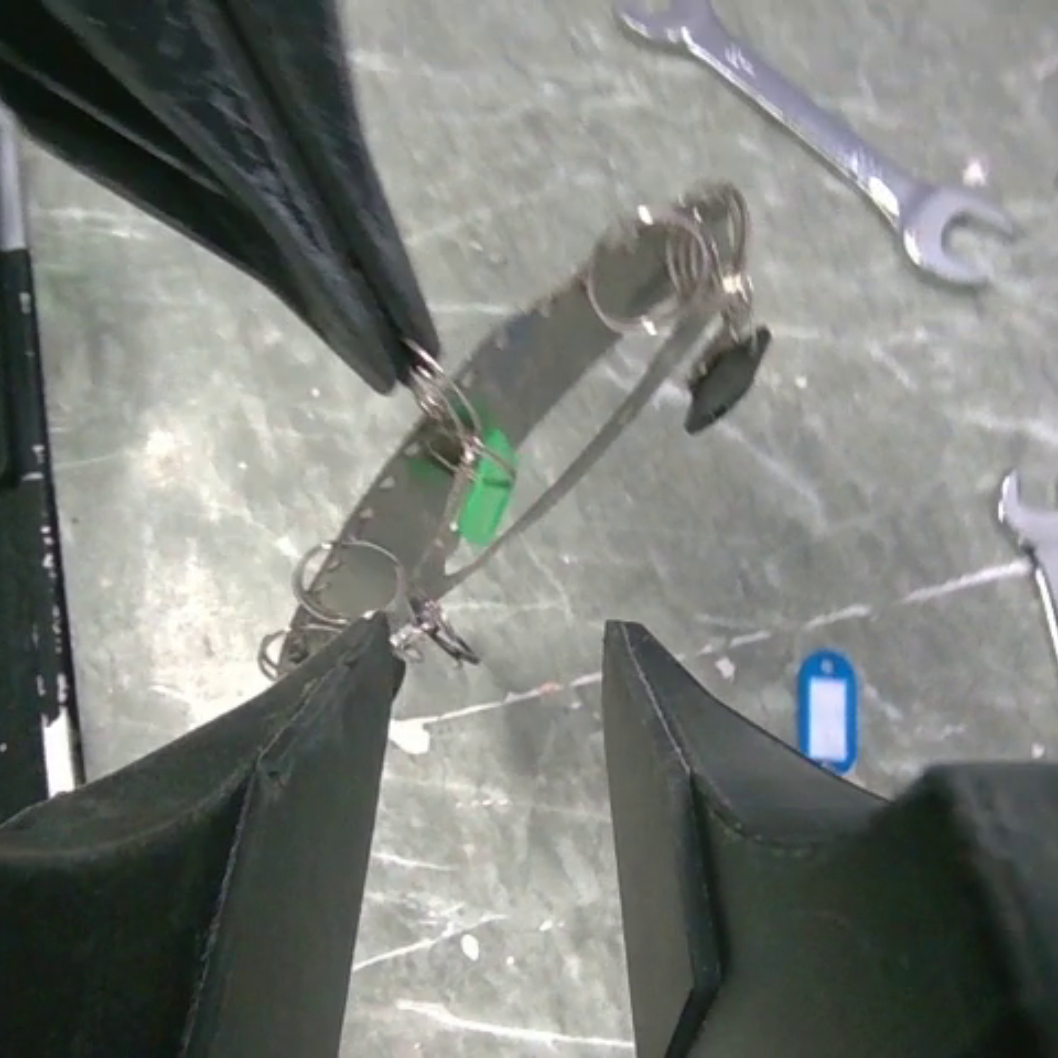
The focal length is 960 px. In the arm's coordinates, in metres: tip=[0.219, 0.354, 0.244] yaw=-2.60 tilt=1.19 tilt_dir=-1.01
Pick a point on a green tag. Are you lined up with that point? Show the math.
Green tag: pixel (488, 494)
Going straight down, the gripper lands at: (547, 764)
Error right in the picture ≈ -0.004 m
Error up in the picture ≈ 0.032 m
Picture right, in the arm's axes = (cos(yaw), sin(yaw)) = (cos(-2.60), sin(-2.60)) = (-0.857, -0.516)
Picture up, in the arm's axes = (-sin(yaw), cos(yaw)) = (0.516, -0.857)
Move = error right · picture right + error up · picture up = -0.004 · (-0.857, -0.516) + 0.032 · (0.516, -0.857) = (0.020, -0.025) m
New position = tip + move = (0.219, 0.354) + (0.020, -0.025) = (0.239, 0.329) m
Length of the move = √(0.020² + (-0.025)²) = 0.032 m
Lined up (within 0.02 m)? 0.032 ≥ 0.02, so no
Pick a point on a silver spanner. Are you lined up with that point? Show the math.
Silver spanner: pixel (924, 208)
Going straight down, the gripper lands at: (547, 764)
Error right in the picture ≈ 0.170 m
Error up in the picture ≈ 0.241 m
Picture right, in the arm's axes = (cos(yaw), sin(yaw)) = (cos(-2.60), sin(-2.60)) = (-0.857, -0.516)
Picture up, in the arm's axes = (-sin(yaw), cos(yaw)) = (0.516, -0.857)
Move = error right · picture right + error up · picture up = 0.170 · (-0.857, -0.516) + 0.241 · (0.516, -0.857) = (-0.021, -0.294) m
New position = tip + move = (0.219, 0.354) + (-0.021, -0.294) = (0.198, 0.060) m
Length of the move = √((-0.021)² + (-0.294)²) = 0.295 m
Lined up (within 0.02 m)? 0.295 ≥ 0.02, so no
